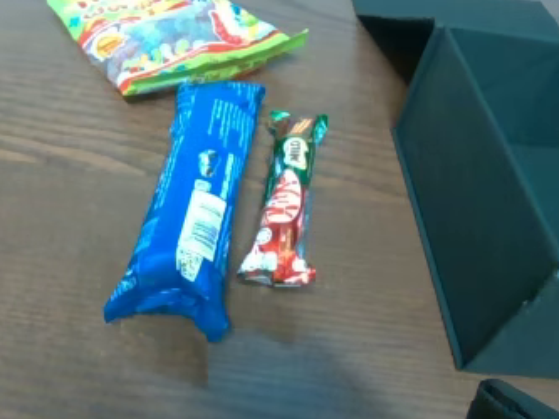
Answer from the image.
How far away does the spot at column 56, row 310 sit from the point where this was shot in centimeters? Return JSON. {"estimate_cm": 23.9}
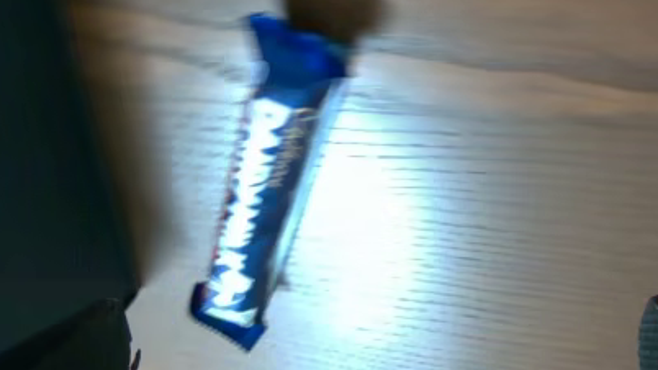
How far away does the spot at column 231, row 33 sit from the point where this was shot in centimeters? Return JSON. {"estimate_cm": 18.6}
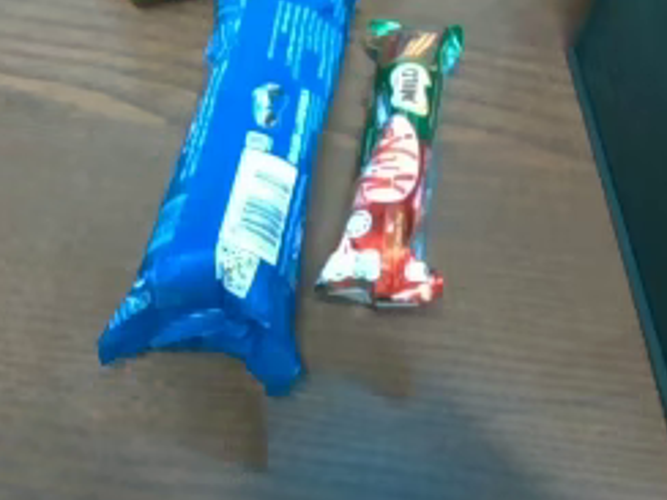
How far away does the spot at column 192, row 96 sit from the point where this was shot in centimeters? Return JSON. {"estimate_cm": 32.3}
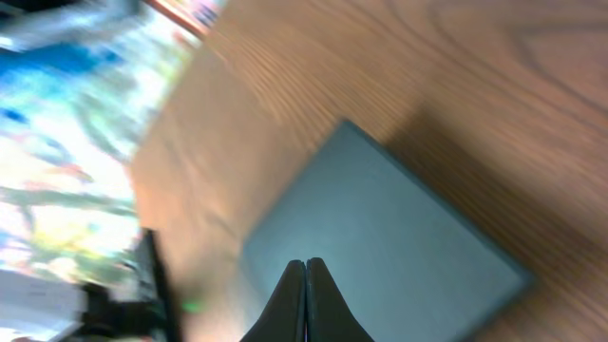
How far away does the spot at column 383, row 279 sit from the point where this was shot in centimeters? Return JSON. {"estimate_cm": 24.1}
